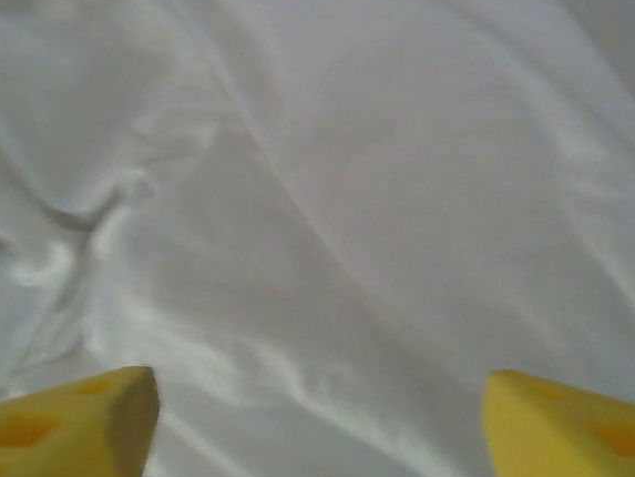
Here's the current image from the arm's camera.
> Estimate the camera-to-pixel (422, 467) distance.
About 196 millimetres
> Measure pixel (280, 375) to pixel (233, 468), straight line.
About 56 millimetres
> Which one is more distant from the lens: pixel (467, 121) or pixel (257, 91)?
Pixel (257, 91)
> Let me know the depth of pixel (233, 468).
About 228 millimetres
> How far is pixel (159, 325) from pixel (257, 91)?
About 148 millimetres
